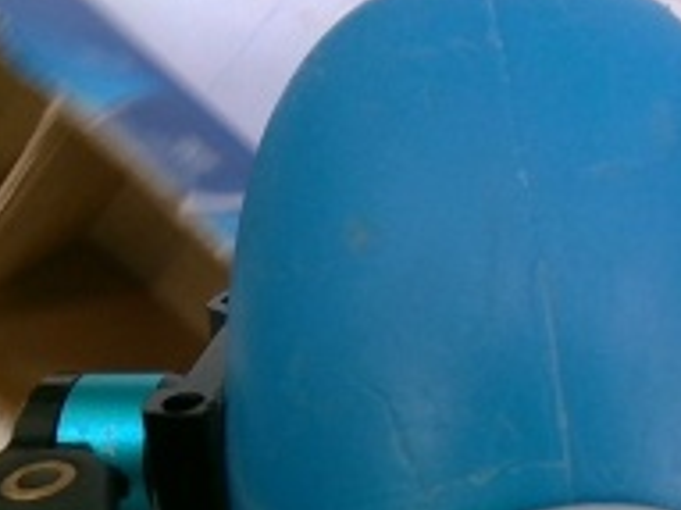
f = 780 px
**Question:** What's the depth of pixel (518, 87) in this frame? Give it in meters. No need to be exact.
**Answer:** 0.08 m

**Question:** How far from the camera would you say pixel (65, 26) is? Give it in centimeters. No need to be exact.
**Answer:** 32 cm

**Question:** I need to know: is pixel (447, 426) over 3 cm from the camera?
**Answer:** Yes

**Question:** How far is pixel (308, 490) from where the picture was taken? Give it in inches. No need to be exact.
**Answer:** 3 in

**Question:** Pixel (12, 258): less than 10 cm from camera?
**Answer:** No

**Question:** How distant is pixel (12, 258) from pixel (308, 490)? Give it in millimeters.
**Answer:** 264 mm

